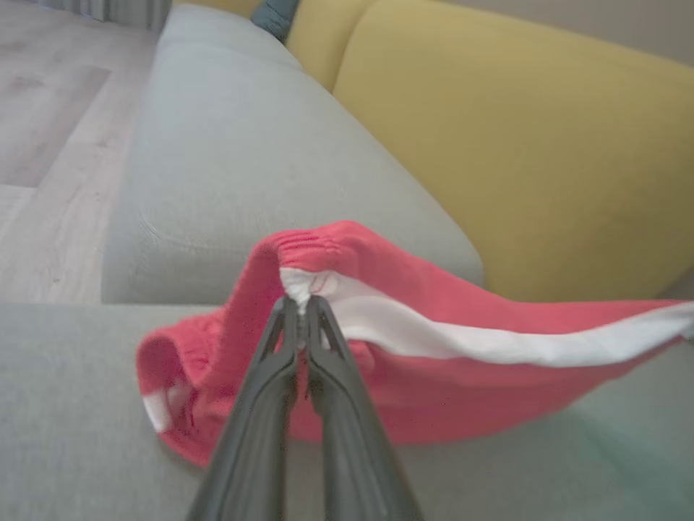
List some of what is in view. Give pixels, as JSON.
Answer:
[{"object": "garment", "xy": [416, 375]}]

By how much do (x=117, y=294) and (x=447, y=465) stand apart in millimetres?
372

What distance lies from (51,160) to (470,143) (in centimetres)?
112.6

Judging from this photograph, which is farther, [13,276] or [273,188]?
[13,276]

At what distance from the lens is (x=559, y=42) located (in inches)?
25.31

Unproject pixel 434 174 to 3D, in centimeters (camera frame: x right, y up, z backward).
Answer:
(18.7, 18.6, -80.9)

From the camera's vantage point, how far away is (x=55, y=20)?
2124mm

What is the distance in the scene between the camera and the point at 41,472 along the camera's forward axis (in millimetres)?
142

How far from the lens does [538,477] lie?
0.24 meters

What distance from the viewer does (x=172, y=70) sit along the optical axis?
825 mm

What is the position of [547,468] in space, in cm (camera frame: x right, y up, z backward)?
(13.9, -14.5, -25.2)

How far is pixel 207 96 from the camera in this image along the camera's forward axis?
27.31 inches

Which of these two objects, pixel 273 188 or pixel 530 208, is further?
pixel 530 208

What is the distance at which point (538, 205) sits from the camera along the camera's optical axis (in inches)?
23.45

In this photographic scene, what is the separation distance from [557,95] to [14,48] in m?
2.31

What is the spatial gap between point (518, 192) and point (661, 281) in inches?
11.32

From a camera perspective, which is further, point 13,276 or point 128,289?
point 13,276

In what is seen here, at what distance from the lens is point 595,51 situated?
0.59 m
